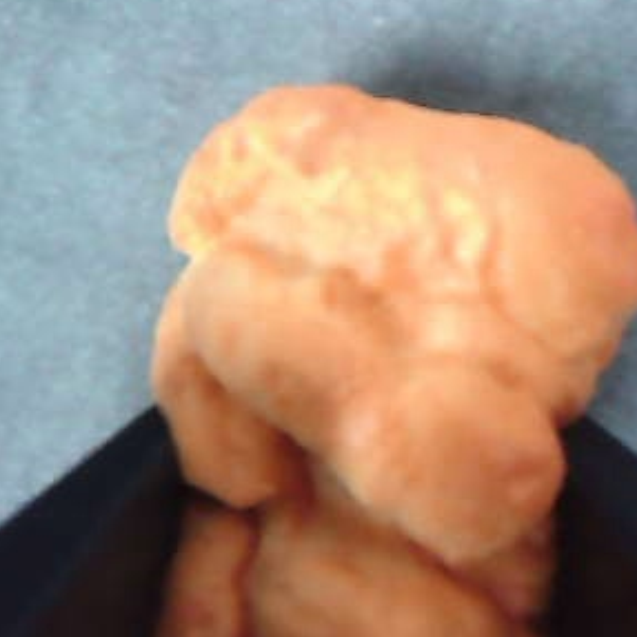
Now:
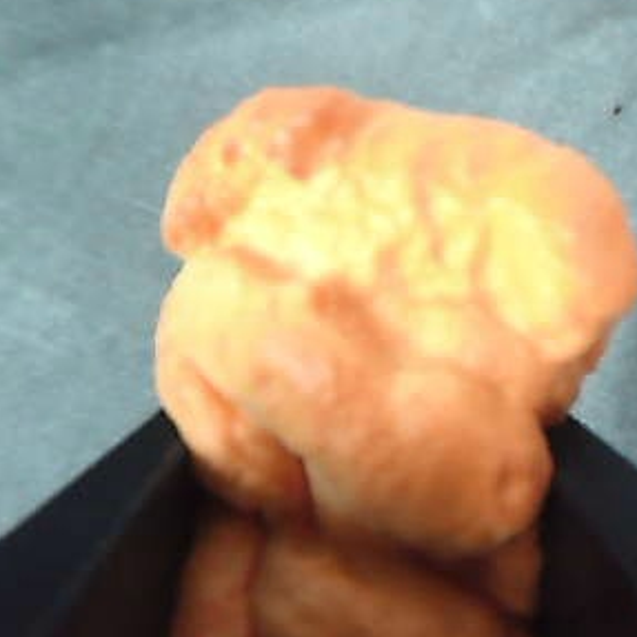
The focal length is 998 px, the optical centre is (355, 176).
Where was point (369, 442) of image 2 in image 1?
moved
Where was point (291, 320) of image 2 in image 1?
moved
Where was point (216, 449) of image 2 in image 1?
moved
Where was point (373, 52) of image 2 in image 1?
out of view
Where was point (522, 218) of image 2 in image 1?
moved
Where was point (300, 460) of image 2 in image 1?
moved
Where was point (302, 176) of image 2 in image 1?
moved
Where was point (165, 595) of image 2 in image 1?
on the gripper
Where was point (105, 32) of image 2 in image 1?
out of view
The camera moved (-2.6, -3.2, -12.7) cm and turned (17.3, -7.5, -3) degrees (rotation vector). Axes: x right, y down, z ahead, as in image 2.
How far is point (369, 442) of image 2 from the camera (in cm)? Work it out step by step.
Same point in image 1: it moved, so can't triangulate
Depth by eye ≈ 9.2 cm
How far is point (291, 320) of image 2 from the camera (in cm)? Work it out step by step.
Same point in image 1: it moved, so can't triangulate
Depth by eye ≈ 9.6 cm
